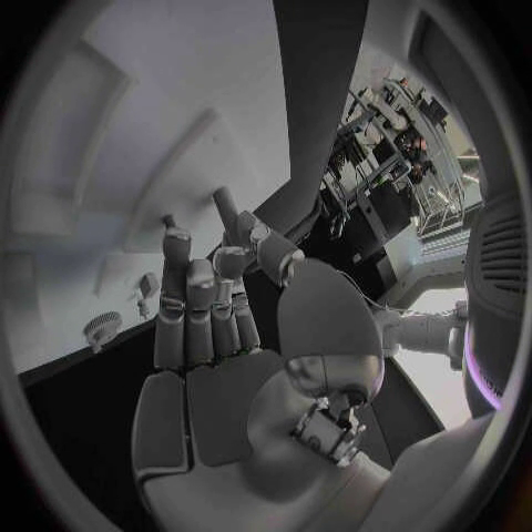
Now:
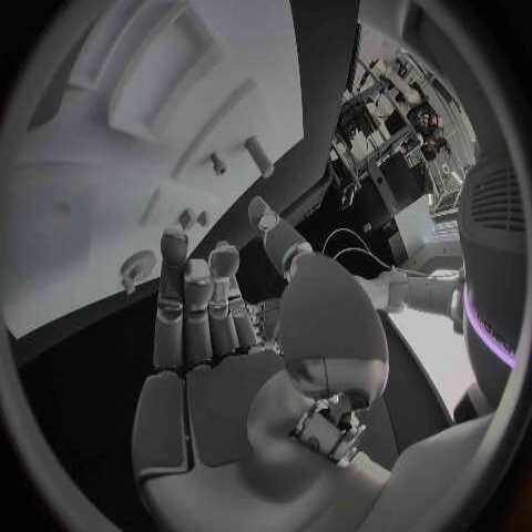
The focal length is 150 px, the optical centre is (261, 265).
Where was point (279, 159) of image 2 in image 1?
[262, 204]
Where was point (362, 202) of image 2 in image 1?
[352, 233]
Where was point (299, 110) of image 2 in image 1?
[284, 148]
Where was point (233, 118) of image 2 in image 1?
[186, 168]
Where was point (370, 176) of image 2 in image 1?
[359, 206]
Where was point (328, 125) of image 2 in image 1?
[320, 160]
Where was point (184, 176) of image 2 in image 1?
[134, 244]
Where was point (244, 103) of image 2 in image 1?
[200, 146]
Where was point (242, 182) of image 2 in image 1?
[215, 235]
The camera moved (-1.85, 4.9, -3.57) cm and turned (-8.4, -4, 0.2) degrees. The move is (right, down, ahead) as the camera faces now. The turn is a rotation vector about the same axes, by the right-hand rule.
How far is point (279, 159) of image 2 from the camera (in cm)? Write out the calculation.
Match in image 1: (262, 204)
Lens distortion: too large to triangulate
Depth ≈ 26.1 cm
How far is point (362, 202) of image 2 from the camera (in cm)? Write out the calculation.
Match in image 1: (352, 233)
Lens distortion: too large to triangulate
Depth ≈ 106.5 cm
